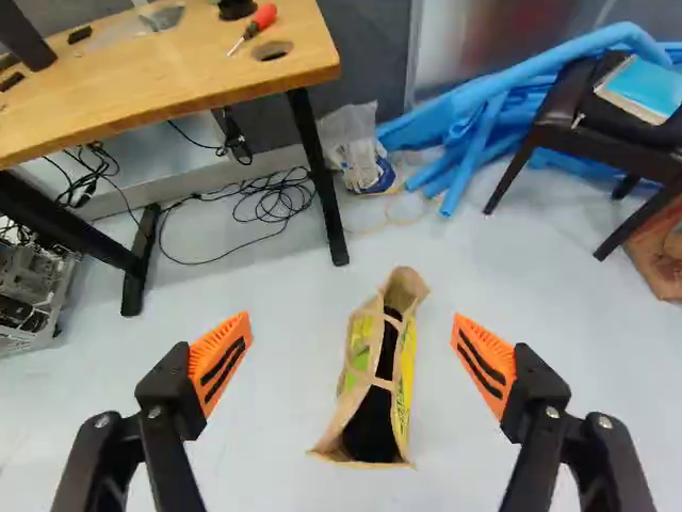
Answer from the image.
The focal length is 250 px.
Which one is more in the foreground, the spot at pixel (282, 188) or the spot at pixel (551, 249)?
spot at pixel (551, 249)
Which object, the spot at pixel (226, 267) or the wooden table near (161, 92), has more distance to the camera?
spot at pixel (226, 267)
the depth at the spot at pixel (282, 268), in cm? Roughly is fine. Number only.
107
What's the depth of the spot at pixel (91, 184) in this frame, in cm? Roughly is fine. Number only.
75
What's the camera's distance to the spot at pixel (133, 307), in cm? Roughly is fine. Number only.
103
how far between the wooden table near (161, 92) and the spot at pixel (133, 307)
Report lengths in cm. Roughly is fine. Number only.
93
